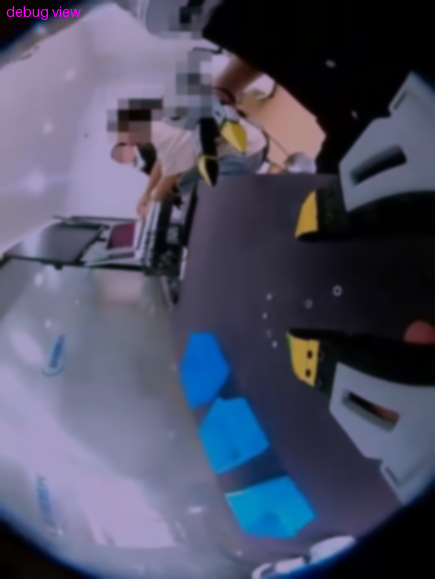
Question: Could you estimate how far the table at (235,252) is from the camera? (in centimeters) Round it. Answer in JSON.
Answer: {"result_cm": 36}

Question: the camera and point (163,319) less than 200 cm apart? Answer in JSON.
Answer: {"result": true}

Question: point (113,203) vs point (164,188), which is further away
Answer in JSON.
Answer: {"result": "point (113,203)"}

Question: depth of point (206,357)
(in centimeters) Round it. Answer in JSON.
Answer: {"result_cm": 36}

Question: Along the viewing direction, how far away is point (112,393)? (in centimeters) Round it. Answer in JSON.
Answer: {"result_cm": 53}

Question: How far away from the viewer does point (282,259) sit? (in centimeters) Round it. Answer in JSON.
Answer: {"result_cm": 24}

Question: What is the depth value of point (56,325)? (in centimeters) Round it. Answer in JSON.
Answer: {"result_cm": 70}

